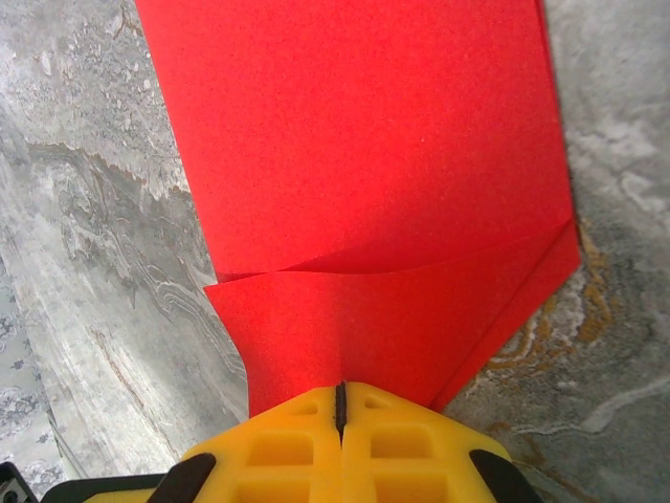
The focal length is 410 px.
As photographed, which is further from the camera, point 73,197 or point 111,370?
point 111,370

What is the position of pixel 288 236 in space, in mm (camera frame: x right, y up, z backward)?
(-11, 4, -96)

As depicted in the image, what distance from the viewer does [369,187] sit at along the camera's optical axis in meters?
0.076

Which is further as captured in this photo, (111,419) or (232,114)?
(111,419)

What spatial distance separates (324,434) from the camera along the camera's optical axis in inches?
2.73

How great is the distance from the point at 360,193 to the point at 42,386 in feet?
2.171

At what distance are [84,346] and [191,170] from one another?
231 mm

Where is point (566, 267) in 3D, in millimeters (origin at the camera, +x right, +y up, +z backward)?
(32, -2, -56)

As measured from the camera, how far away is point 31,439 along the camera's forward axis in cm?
55.1

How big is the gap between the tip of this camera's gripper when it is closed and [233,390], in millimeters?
58

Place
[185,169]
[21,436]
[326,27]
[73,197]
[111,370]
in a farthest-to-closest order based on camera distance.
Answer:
1. [21,436]
2. [111,370]
3. [73,197]
4. [185,169]
5. [326,27]

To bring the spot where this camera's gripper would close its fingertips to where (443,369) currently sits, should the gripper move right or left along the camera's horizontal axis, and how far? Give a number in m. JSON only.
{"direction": "right", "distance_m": 0.018}

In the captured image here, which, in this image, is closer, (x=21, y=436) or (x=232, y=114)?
(x=232, y=114)

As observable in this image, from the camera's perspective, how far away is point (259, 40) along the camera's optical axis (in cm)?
8.6

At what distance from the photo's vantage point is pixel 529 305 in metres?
0.061

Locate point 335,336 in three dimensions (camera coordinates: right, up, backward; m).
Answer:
(0.000, -0.019, -0.091)

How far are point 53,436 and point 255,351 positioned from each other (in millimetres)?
628

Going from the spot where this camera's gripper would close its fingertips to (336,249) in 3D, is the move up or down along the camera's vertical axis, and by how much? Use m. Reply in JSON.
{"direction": "up", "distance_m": 0.036}

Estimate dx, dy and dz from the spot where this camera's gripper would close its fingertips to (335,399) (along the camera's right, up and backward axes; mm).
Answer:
(-1, 6, 11)

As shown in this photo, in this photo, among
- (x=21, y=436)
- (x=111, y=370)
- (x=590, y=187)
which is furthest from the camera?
(x=21, y=436)

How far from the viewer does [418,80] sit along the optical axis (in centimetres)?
6.3

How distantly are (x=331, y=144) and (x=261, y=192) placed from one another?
2.6 cm

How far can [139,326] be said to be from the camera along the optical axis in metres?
0.189

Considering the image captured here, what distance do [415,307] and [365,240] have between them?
0.016 meters

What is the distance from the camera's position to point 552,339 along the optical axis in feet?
0.197

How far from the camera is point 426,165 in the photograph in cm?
6.6

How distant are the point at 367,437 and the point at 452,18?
0.066m
